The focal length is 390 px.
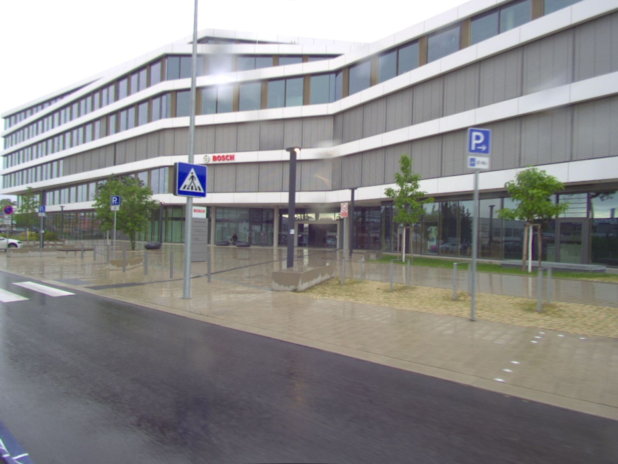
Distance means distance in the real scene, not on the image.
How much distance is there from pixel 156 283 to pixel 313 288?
16.7 feet

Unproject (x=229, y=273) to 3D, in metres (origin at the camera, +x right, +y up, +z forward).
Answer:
(-3.08, -1.55, 14.80)

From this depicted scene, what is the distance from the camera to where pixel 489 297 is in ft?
29.4

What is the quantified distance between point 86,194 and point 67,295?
57.2 meters

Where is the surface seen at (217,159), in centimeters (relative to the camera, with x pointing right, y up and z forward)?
(-990, 756, 4126)

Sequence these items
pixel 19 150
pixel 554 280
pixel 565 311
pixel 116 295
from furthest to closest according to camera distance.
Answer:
pixel 19 150 > pixel 554 280 > pixel 116 295 > pixel 565 311

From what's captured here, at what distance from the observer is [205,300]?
20.6 m

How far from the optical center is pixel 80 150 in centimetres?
5759

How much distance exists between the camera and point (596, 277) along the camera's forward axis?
1352 cm

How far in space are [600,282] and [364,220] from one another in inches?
1220

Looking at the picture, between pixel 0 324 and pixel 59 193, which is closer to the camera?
pixel 0 324

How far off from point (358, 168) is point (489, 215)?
28.7 meters

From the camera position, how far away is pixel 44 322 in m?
24.3

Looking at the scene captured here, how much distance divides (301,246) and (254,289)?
36.4 metres

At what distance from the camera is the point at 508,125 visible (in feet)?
20.7

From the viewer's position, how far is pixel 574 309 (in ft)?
24.8

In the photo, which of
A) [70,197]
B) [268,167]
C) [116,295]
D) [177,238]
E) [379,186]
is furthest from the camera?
[70,197]

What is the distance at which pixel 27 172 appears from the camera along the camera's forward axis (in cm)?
7422

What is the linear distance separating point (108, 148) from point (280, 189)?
95.2 ft

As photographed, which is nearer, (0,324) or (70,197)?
(0,324)

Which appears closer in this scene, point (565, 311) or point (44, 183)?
point (565, 311)

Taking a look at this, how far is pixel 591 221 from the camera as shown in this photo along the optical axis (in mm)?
21844

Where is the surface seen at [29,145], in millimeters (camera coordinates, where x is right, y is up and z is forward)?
(-54049, 16322, 72472)
